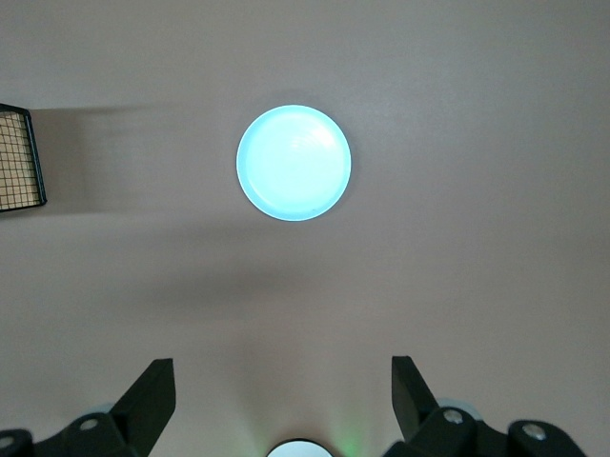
Hey, how wide's the pale-blue plate seen at (294,164), in cm? Round it. Answer: 19cm
